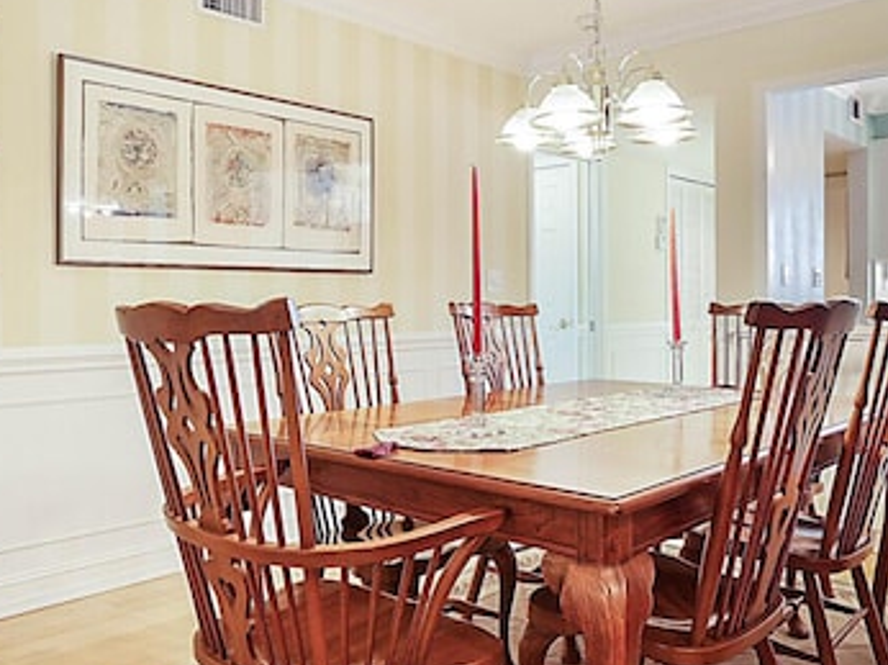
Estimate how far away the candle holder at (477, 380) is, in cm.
247.5
